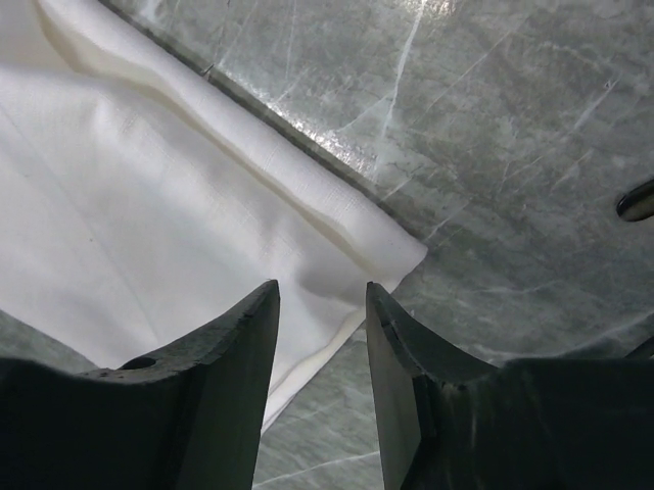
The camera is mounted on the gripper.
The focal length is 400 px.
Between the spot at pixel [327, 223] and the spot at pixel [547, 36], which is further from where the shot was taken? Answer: the spot at pixel [327, 223]
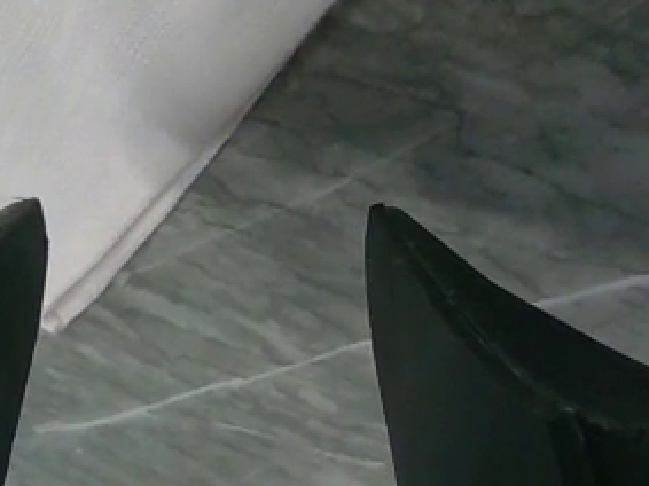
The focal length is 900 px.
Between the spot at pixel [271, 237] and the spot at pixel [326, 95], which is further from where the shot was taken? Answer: the spot at pixel [271, 237]
